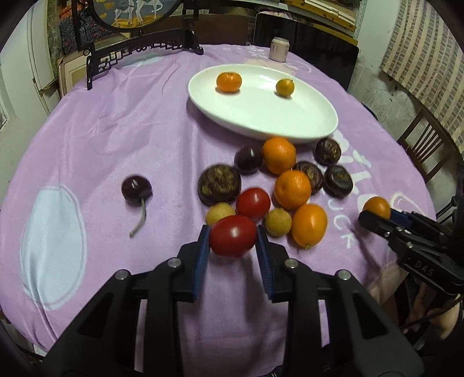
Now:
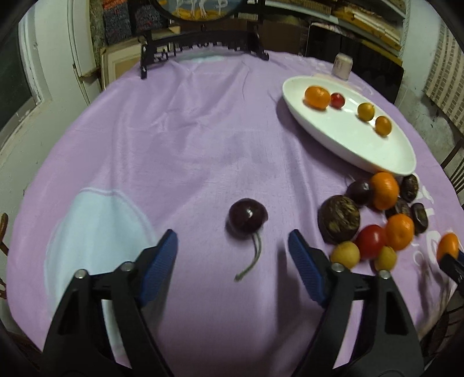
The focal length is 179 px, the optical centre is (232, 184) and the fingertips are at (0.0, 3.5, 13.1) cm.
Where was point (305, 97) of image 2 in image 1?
[217, 84]
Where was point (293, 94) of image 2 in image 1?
[205, 83]
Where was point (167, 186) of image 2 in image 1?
[91, 175]
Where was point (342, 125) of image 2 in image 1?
[248, 103]
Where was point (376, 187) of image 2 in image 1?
[264, 152]
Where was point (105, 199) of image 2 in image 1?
[55, 193]
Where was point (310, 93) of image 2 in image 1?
[220, 79]
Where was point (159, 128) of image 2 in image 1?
[93, 133]
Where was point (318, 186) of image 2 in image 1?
[206, 159]
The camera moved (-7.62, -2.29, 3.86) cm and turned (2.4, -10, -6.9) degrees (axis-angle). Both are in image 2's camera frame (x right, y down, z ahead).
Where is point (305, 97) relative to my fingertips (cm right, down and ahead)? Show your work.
In image 1: (217, 84)
Lens distortion: too large to triangulate
Depth by eye ≈ 24.9 cm
Right of the camera ≈ 12.0 cm
Down from the camera ≈ -14.2 cm
From the fingertips = (right, down, depth) - fingertips = (12.0, -14.2, 24.9) - (0.0, 3.5, 13.1) = (12.0, -17.7, 11.8) cm
Would closing now pinch that exact spot? no
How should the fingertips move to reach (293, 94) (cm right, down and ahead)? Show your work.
In image 1: (205, 83)
Lens distortion: too large to triangulate
Depth by eye ≈ 24.8 cm
Right of the camera ≈ 9.7 cm
Down from the camera ≈ -14.3 cm
From the fingertips = (right, down, depth) - fingertips = (9.7, -14.3, 24.8) - (0.0, 3.5, 13.1) = (9.7, -17.8, 11.7) cm
Would closing now pinch that exact spot? no
